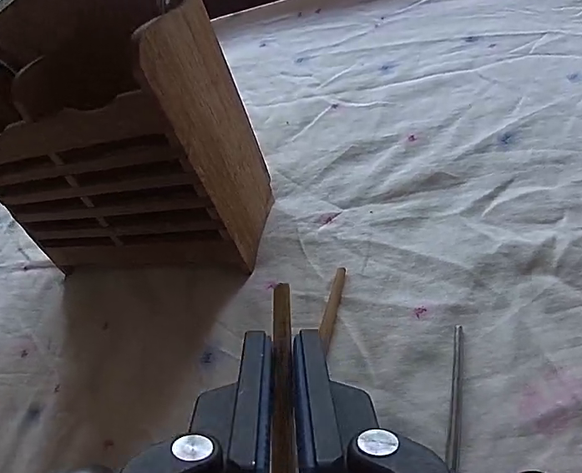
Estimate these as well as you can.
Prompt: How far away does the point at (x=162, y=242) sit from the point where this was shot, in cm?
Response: 27.1

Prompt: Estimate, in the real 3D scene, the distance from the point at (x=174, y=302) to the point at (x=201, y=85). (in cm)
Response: 11.7

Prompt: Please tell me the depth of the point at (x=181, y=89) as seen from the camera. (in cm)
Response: 21.1

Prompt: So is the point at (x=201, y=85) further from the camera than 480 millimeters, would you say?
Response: no

